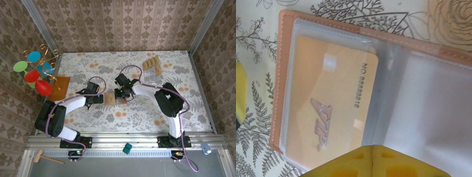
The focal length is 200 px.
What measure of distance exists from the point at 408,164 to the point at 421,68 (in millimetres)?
49

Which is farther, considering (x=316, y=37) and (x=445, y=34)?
(x=316, y=37)

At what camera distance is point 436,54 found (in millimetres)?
95

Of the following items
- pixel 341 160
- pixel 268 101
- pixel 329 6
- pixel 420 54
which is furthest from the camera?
pixel 268 101

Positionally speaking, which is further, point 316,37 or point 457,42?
point 316,37

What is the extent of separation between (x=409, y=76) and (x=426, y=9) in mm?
34

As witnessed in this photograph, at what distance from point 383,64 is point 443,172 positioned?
0.203 feet

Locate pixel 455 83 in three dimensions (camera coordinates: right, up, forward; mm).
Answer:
(49, 2, 94)

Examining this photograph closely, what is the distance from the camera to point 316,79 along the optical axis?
0.403 ft

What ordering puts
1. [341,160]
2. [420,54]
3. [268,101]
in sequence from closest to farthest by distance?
1. [341,160]
2. [420,54]
3. [268,101]

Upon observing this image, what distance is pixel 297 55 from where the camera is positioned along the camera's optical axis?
0.421 feet

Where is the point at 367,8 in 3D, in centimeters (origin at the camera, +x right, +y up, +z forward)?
(0.8, 4.4, 10.8)

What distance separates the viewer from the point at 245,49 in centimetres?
16.3

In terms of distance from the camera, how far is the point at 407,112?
109mm

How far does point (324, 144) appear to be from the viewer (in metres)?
0.13

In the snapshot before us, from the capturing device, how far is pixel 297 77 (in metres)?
0.13

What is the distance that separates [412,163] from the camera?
72mm

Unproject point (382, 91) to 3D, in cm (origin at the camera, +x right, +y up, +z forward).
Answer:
(1.6, -0.2, 11.3)

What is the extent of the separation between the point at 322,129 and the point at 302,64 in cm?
4.2

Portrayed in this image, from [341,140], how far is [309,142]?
0.03 metres

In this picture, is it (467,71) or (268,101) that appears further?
(268,101)

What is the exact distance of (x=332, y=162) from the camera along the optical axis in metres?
0.08

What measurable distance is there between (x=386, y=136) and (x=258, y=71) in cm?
11.0
